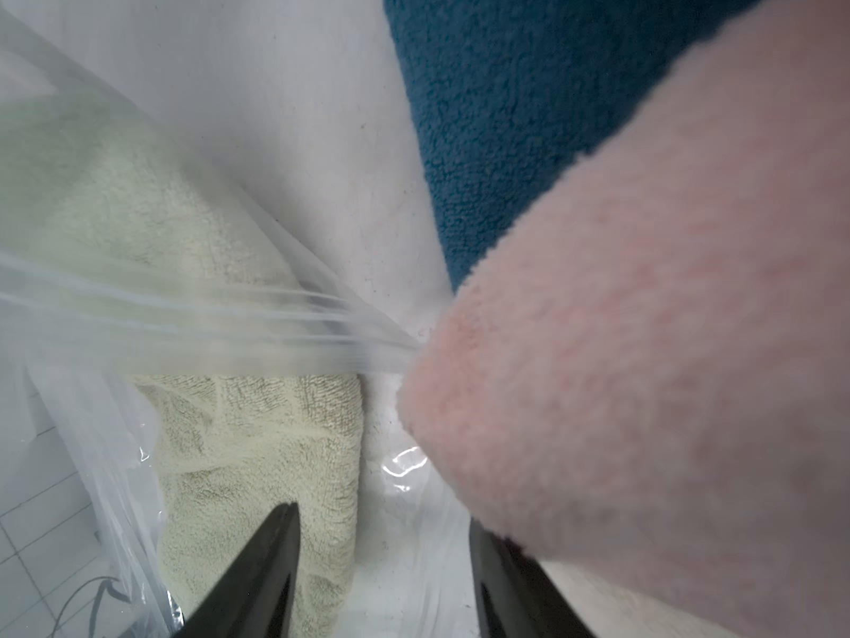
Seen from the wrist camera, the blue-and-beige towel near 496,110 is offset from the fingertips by 2.9cm right.
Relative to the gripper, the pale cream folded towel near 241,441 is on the left.
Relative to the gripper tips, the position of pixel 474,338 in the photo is higher.
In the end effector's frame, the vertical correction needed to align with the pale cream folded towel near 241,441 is 5.3cm down.
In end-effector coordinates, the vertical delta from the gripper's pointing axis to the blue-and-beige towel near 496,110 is 9.2cm up.
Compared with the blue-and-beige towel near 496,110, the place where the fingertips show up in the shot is lower.
